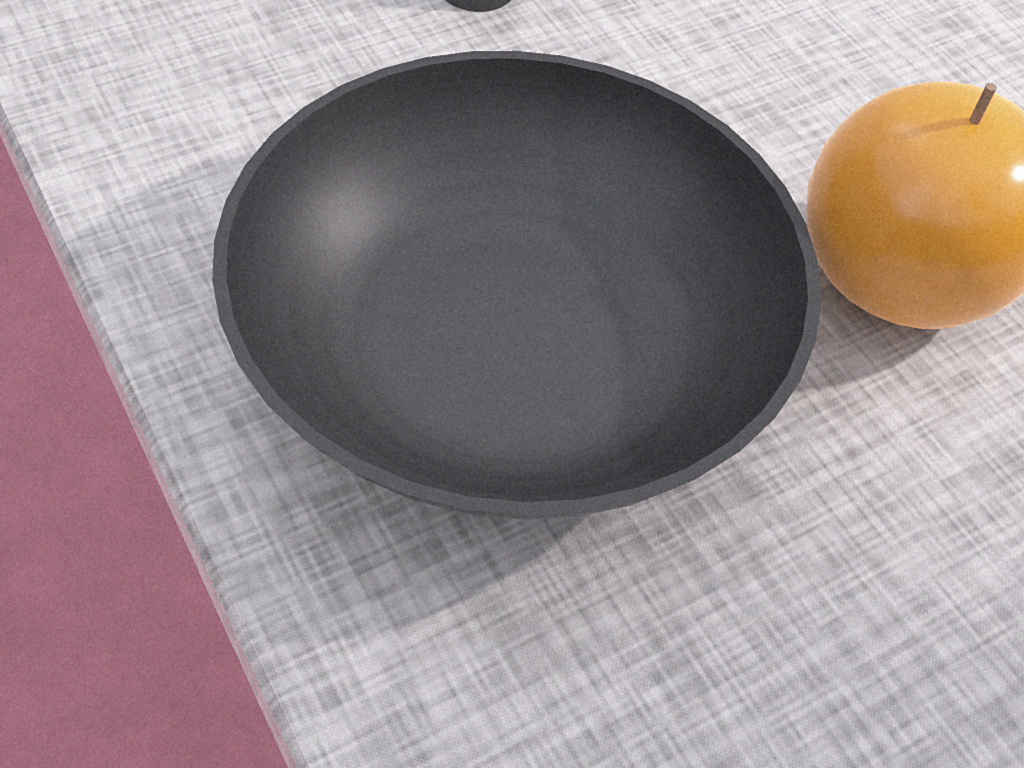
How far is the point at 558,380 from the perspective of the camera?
297 millimetres

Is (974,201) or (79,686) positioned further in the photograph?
(79,686)

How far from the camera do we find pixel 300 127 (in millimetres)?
300

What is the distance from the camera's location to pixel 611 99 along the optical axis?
320 millimetres

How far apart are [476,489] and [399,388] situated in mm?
38

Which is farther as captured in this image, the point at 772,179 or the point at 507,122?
the point at 507,122

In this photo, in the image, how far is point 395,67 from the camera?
0.31m

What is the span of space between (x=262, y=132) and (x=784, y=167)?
14.6 centimetres

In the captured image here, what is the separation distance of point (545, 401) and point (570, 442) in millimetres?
13

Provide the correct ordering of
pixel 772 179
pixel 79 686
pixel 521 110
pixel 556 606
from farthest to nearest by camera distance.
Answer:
pixel 79 686 → pixel 521 110 → pixel 772 179 → pixel 556 606

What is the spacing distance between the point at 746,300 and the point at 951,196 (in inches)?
2.03

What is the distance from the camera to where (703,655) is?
0.26 meters

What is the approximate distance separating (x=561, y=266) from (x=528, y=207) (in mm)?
20

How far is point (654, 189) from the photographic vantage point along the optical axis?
0.32 metres

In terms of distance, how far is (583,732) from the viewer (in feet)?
0.82

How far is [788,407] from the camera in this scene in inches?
11.89

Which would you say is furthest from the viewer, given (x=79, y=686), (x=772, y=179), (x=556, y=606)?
(x=79, y=686)

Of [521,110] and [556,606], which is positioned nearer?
[556,606]

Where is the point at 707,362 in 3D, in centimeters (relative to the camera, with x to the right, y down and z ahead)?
(4.6, -0.5, 29.5)

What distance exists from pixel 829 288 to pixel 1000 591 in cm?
9.0

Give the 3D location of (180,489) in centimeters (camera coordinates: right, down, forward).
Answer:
(-7.4, 2.4, 27.8)

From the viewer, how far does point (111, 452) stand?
1.10m

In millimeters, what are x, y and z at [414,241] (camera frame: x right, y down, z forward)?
(-25, -37, 319)
